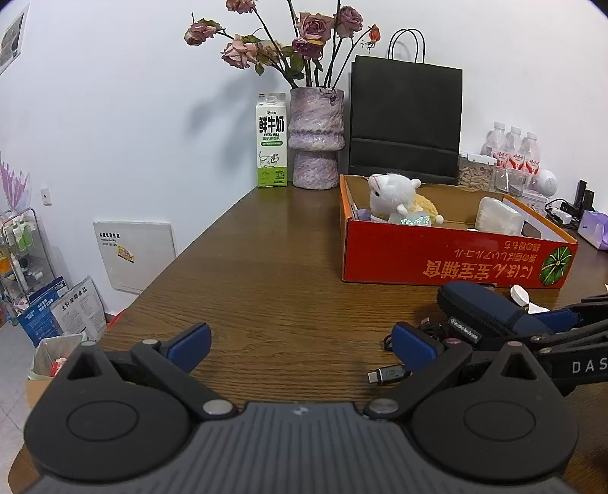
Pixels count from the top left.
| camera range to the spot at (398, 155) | 23.3 inches |
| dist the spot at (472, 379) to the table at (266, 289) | 9.3 inches |
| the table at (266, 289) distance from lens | 11.6 inches |
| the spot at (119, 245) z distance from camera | 38.3 inches |
